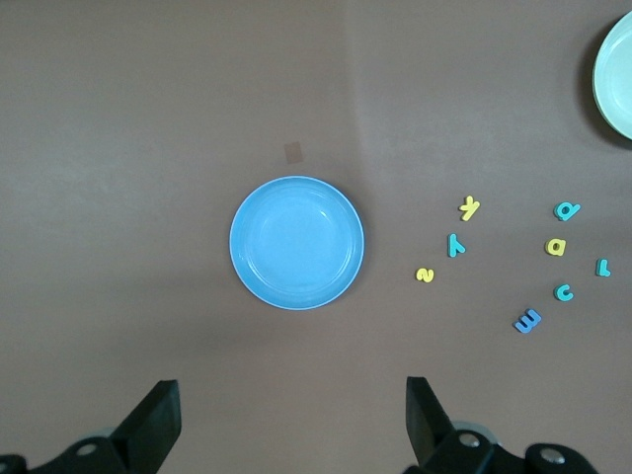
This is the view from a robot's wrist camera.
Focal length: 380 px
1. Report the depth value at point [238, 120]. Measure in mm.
568
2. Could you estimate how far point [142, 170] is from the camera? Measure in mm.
579
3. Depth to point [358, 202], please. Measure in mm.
577
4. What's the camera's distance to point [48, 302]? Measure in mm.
603
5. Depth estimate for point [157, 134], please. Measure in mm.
573
